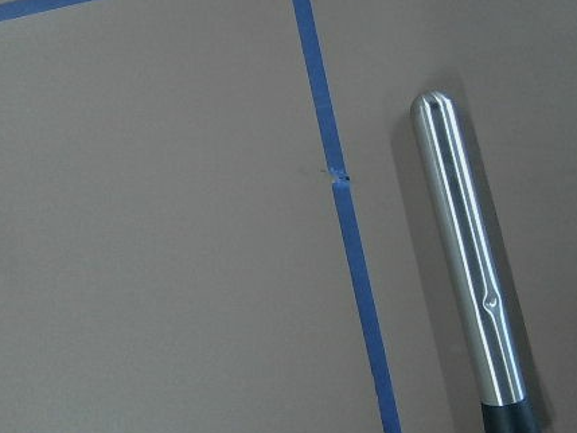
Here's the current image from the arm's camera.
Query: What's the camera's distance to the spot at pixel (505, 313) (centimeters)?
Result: Approx. 34.4 centimeters.
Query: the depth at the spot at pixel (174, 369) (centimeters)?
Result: Approx. 36.3 centimeters.
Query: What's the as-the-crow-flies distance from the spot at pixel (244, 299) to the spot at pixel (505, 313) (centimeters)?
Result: Approx. 14.4 centimeters.
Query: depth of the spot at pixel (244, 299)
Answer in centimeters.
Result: Approx. 36.2 centimeters.
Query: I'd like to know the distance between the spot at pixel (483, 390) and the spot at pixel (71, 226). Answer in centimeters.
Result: Approx. 24.9 centimeters.
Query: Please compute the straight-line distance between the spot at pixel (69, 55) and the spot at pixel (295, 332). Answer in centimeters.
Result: Approx. 20.7 centimeters.
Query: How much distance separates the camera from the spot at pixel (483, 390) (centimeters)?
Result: Approx. 34.6 centimeters.
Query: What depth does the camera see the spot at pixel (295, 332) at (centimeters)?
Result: Approx. 36.2 centimeters.
